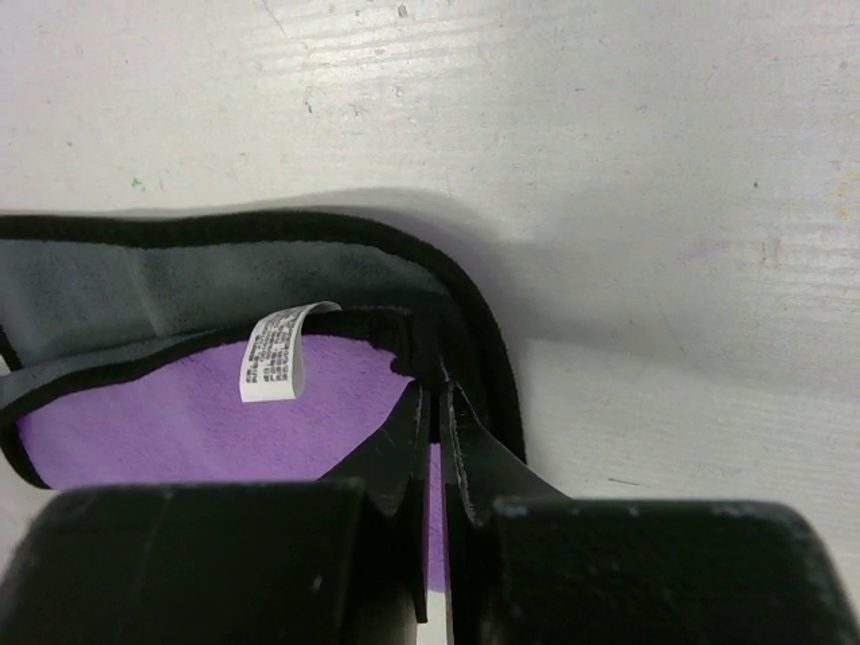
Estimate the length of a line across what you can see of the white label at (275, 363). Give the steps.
Real size ≈ 3.0 cm
Edge pixels: (259, 400), (302, 306)
Size in pixels = √((302 - 259)² + (400 - 306)²) = 103 px
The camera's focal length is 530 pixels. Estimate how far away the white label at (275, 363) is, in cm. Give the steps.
Distance from the camera = focal length × real size / size in pixels = 530 × 3.0 / 103 = 15.4 cm
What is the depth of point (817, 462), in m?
0.150
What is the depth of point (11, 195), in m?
0.226
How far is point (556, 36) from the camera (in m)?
0.126
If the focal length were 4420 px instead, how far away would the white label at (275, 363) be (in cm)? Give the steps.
Distance from the camera = focal length × real size / size in pixels = 4420 × 3.0 / 103 = 128.7 cm
